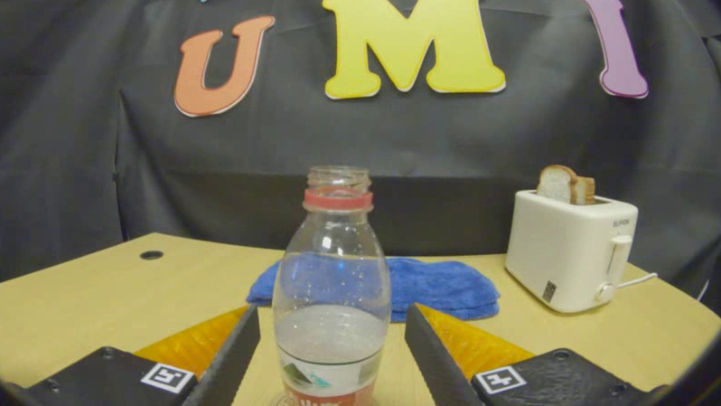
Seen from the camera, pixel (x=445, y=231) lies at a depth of 23.5 inches.
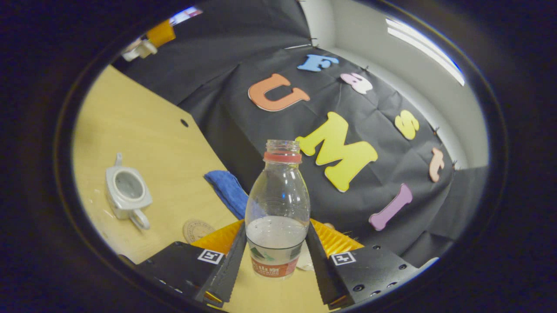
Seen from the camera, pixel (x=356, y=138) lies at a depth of 26.4 inches.
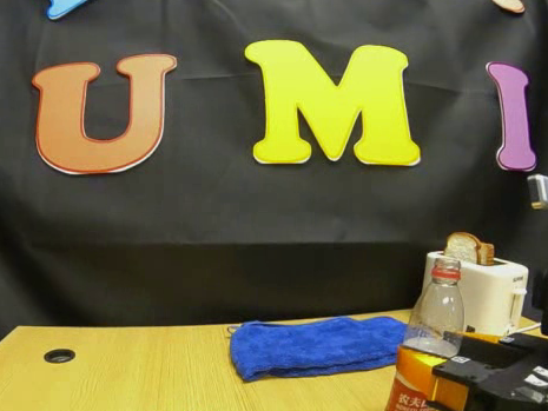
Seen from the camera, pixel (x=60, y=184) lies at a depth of 25.0 inches.
